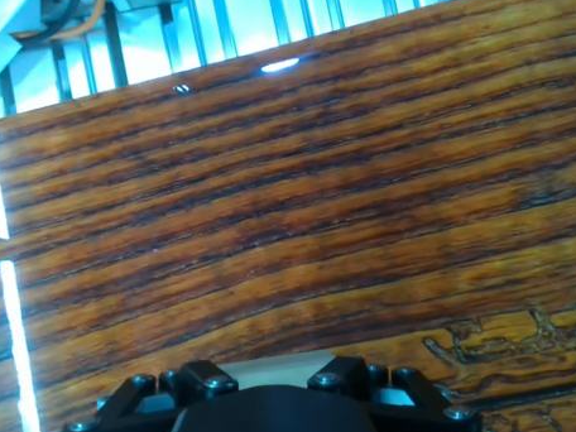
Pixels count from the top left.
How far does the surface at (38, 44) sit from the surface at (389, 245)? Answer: roughly 0.289 m
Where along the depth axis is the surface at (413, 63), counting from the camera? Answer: It's about 0.410 m away.
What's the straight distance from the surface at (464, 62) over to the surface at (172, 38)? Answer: Somewhere around 0.211 m.
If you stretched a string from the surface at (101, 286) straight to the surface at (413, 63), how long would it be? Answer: Best guess: 0.271 m.
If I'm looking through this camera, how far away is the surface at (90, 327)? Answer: Its depth is about 0.396 m.
